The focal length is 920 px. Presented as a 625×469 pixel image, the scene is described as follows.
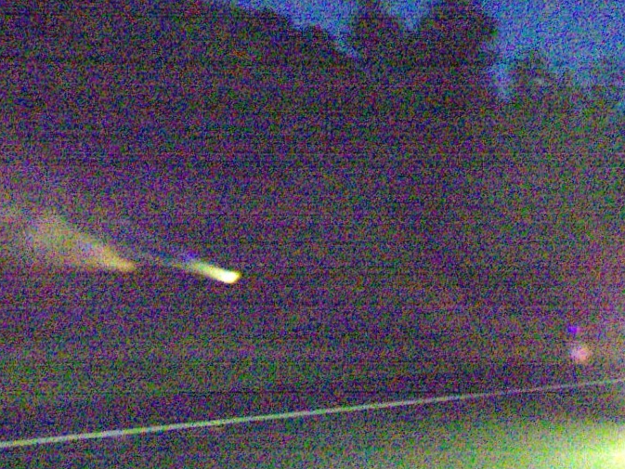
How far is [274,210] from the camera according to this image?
1004 inches

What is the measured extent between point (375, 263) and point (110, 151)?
7901 millimetres

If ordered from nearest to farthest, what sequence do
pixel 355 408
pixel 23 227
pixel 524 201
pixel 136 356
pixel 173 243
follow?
pixel 355 408
pixel 136 356
pixel 23 227
pixel 173 243
pixel 524 201

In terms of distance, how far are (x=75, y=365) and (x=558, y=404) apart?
7.33 m

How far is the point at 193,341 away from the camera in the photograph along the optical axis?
15.9 meters

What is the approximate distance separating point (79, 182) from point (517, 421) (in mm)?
15589

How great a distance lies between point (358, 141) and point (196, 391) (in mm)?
14931

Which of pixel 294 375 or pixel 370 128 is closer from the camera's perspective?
pixel 294 375

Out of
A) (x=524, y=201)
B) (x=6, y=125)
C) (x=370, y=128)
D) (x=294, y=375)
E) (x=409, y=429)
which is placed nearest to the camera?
(x=409, y=429)

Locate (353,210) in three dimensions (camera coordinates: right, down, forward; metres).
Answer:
(1.24, -0.67, 27.10)

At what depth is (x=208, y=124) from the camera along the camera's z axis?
25557mm

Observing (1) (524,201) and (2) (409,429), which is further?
(1) (524,201)

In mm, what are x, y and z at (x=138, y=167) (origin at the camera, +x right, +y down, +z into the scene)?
(-4645, -1708, 25479)

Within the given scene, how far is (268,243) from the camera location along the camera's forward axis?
902 inches

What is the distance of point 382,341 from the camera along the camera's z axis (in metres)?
18.2

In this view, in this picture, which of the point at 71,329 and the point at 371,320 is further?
the point at 371,320

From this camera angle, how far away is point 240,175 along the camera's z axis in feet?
85.4

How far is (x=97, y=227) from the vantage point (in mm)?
20783

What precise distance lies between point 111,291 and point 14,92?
324 inches

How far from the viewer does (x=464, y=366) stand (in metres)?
18.8

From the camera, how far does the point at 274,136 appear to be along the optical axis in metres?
26.6

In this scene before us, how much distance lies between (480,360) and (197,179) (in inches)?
396

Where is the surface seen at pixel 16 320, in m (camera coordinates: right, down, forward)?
(-5.26, 1.50, 16.84)
